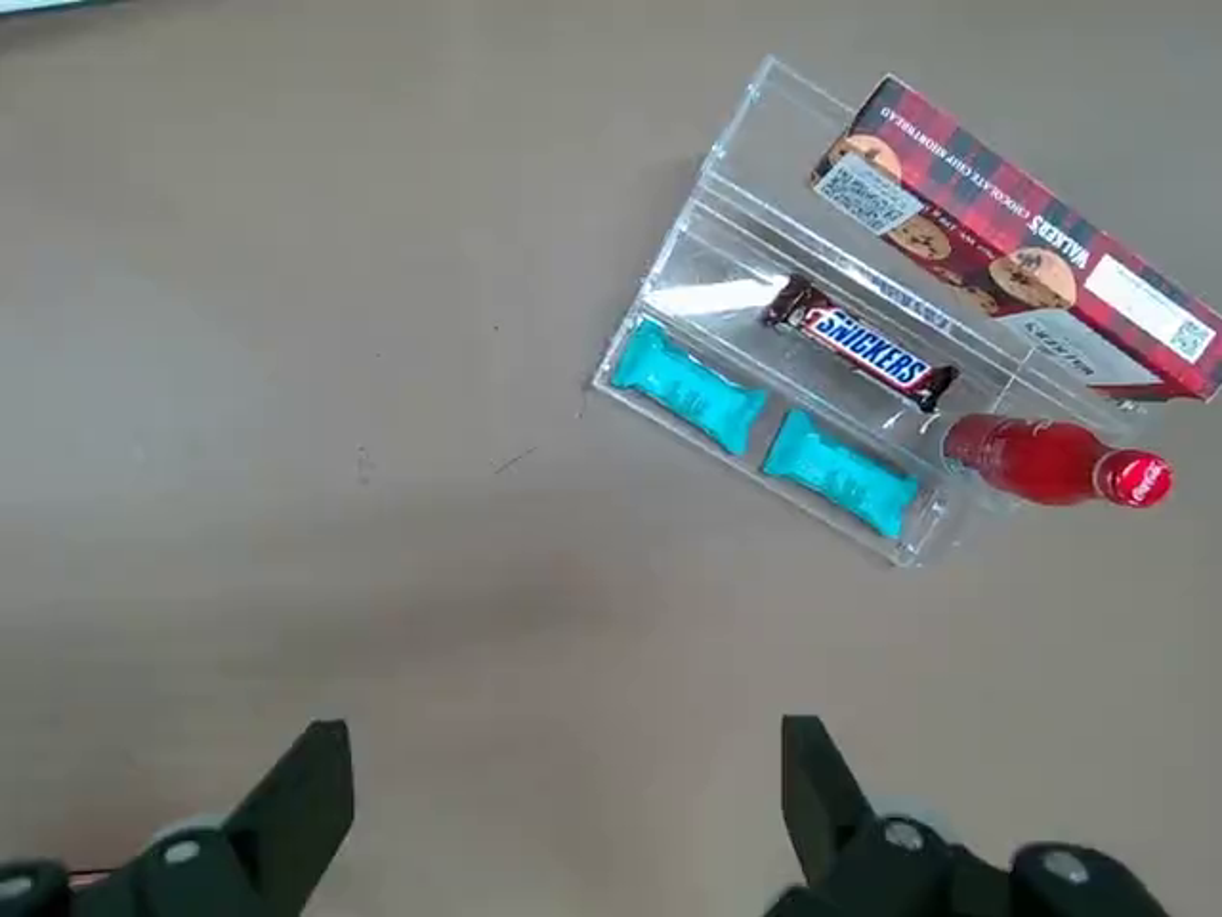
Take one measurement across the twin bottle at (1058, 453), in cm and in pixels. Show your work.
Real size ≈ 5.0 cm
Opposite edges: (1054, 504), (1062, 420)
Apparent size = sqrt((1062 - 1054)^2 + (504 - 420)^2) = 84 px
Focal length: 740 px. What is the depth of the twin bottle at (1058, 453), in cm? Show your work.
Distance = focal length * real size / apparent size = 740 * 5.0 / 84 = 44.0 cm
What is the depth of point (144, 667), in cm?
65.7
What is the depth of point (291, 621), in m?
0.651
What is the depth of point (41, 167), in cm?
61.2
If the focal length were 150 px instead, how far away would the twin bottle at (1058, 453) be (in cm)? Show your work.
Distance = focal length * real size / apparent size = 150 * 5.0 / 84 = 8.9 cm
